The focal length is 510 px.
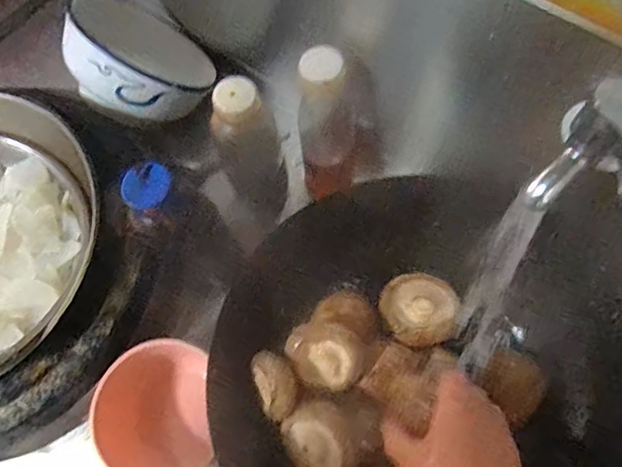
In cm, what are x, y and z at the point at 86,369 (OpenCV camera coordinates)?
(-20.7, 12.5, 47.2)

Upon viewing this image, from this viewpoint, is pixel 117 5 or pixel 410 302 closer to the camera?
pixel 410 302

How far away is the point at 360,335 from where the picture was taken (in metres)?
0.449

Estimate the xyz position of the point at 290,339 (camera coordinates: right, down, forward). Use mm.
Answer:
(-18, 92, 454)

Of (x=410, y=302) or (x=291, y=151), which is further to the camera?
(x=291, y=151)

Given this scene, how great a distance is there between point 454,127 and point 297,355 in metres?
0.290

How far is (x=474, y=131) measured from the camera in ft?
1.766

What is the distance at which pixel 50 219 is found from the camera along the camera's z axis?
1.738 feet

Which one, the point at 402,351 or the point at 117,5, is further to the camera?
the point at 117,5

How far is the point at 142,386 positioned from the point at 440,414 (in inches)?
10.96

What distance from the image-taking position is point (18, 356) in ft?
1.459

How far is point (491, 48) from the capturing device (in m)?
0.503

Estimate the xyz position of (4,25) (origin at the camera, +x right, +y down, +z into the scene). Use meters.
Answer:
(-0.436, -0.296, 0.707)

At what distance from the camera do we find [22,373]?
448 millimetres

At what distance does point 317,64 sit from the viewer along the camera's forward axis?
0.420 meters

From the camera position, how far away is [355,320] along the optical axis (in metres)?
0.458

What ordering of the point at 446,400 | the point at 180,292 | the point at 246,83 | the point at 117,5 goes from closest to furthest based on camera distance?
the point at 446,400, the point at 246,83, the point at 180,292, the point at 117,5

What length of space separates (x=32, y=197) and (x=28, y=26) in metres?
0.347

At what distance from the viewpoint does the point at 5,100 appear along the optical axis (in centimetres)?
56.0

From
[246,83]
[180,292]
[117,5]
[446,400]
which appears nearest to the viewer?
[446,400]

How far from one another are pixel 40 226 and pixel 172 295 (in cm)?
15.2

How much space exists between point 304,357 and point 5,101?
0.438m

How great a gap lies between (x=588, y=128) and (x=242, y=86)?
0.906 feet
